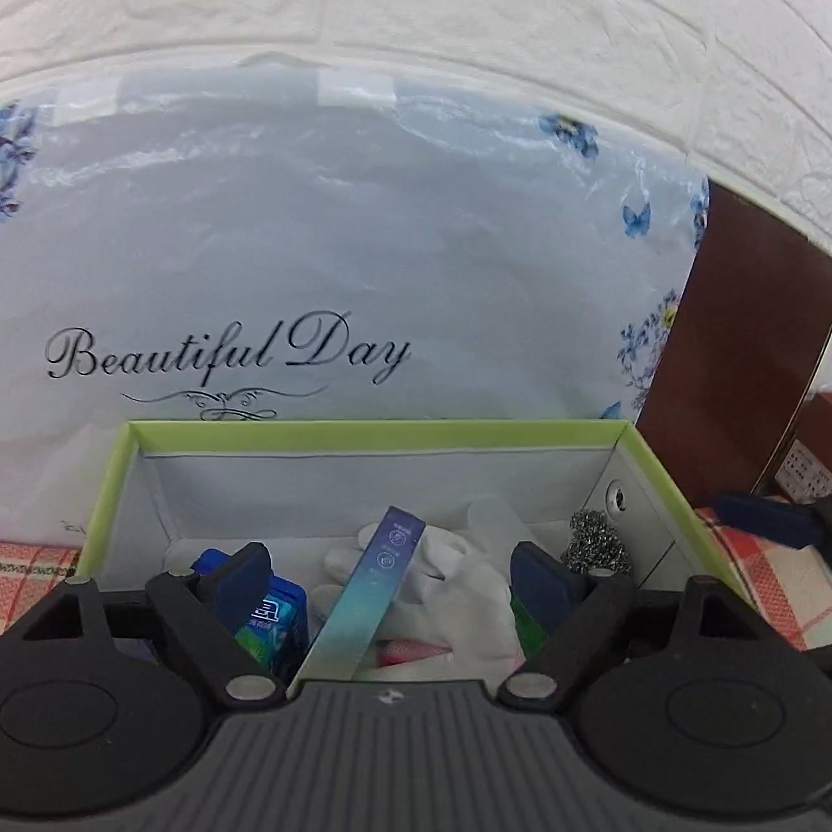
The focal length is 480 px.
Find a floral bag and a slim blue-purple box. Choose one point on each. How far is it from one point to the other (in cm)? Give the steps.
Floral bag: at (301, 256), depth ≈ 18.1 cm
Slim blue-purple box: at (371, 589), depth ≈ 20.6 cm
Offset in the image plane ≈ 14.4 cm
Depth offset = 20.6 - 18.1 = 2.5 cm
Total distance = √(offset in the image plane² + depth offset²) = √(14.4² + 2.5²) = 14.6 cm
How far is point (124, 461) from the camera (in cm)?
19.7
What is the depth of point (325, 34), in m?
0.14
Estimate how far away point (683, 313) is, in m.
0.23
